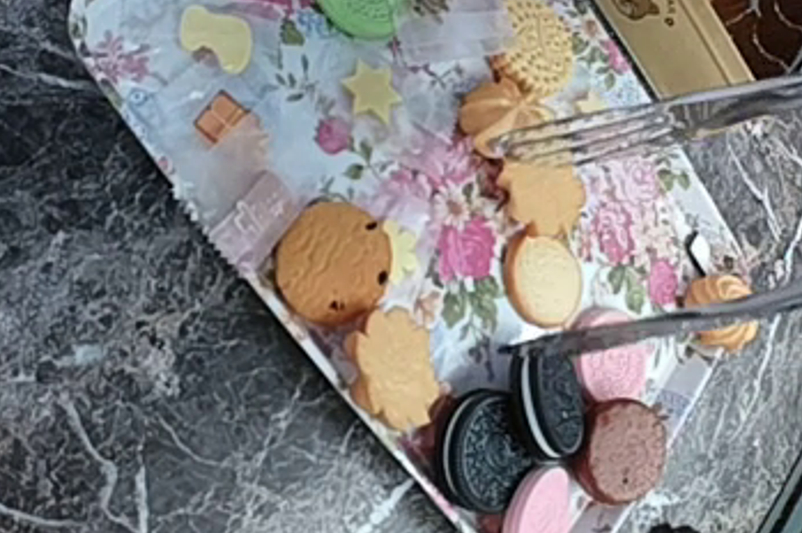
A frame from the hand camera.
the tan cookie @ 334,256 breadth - 4 centimetres.
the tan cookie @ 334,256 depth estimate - 27 centimetres.
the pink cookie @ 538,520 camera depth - 27 centimetres.
